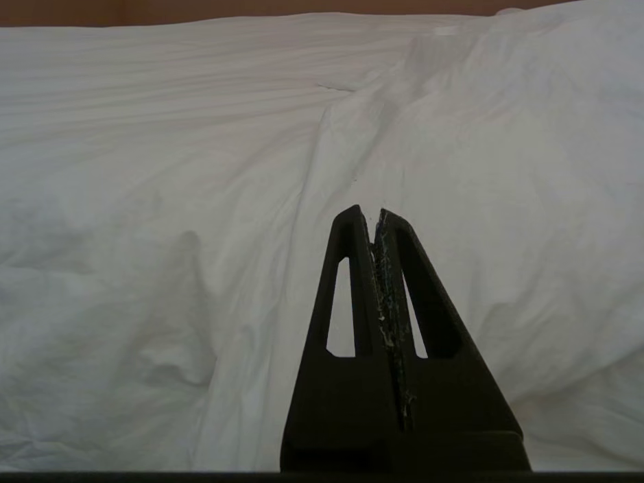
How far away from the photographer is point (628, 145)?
34.1 centimetres

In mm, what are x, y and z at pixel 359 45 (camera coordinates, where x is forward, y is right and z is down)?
(1014, 85, -456)

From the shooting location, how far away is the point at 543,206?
0.318m

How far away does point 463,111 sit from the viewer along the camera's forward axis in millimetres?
403

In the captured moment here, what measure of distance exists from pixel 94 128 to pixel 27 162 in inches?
3.64

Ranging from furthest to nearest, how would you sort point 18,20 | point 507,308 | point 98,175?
point 18,20 > point 98,175 > point 507,308

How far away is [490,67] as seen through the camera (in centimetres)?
45.2

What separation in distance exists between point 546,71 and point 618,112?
89 mm

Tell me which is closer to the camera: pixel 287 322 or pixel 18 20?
pixel 287 322

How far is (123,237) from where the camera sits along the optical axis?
1.296 feet

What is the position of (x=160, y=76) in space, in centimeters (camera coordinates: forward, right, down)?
(74.9, -27.2, -27.9)

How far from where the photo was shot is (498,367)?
30.5 centimetres

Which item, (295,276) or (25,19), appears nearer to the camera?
(295,276)

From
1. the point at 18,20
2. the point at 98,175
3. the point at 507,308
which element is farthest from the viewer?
the point at 18,20

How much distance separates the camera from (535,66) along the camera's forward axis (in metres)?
0.432

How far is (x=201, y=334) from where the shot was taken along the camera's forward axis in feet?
1.265

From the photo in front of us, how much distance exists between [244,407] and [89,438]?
15.5 centimetres

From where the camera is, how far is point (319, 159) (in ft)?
1.322

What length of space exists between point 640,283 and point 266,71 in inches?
26.71

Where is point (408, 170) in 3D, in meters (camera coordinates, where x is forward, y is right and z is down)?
(0.360, 0.071, -0.059)

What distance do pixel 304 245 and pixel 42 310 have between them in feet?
0.802

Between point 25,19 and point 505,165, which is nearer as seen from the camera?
point 505,165
